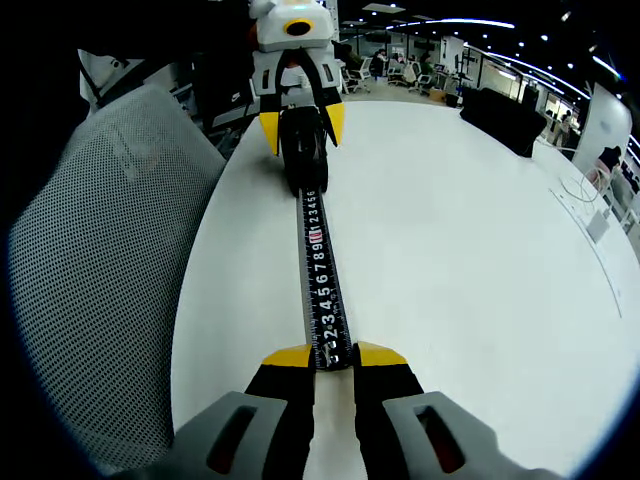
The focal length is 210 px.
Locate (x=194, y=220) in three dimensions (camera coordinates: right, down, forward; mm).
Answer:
(-173, -33, 236)

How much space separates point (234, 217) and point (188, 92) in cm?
121.0

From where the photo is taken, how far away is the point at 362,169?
24.9 cm

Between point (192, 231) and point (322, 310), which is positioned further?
point (192, 231)

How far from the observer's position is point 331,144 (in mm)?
301

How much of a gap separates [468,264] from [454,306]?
0.04 meters

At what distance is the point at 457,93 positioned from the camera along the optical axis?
2.91m

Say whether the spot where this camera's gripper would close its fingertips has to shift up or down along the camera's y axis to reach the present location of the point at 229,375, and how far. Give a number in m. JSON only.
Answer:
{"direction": "down", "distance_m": 0.026}

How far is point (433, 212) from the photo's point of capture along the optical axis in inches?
7.65

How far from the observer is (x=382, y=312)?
13.8cm

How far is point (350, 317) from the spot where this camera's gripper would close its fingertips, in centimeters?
2.1

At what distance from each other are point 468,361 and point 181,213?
0.32 meters

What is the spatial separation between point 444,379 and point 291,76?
1.30 m

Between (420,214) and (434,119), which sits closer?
(420,214)

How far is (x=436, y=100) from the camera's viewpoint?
297.8 cm

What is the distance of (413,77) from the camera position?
319.5 cm

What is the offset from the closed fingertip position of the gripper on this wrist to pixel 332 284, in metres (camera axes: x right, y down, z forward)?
(-0.001, -0.035, 0.019)

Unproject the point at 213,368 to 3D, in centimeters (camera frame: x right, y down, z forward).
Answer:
(-8.1, 8.7, 11.6)

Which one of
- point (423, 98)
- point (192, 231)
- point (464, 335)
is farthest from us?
point (423, 98)

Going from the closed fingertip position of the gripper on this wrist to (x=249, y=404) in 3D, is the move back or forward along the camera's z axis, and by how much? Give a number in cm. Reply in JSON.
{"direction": "back", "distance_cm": 7.6}

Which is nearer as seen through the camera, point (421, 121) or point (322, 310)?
point (322, 310)

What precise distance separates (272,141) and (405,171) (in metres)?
0.16

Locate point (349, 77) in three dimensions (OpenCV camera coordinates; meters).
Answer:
(0.391, -3.071, 2.964)

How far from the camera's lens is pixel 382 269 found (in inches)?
6.27

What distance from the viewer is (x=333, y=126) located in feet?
0.66

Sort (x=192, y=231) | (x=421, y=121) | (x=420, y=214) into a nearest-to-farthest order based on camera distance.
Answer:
(x=420, y=214), (x=192, y=231), (x=421, y=121)

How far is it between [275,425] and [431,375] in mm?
107
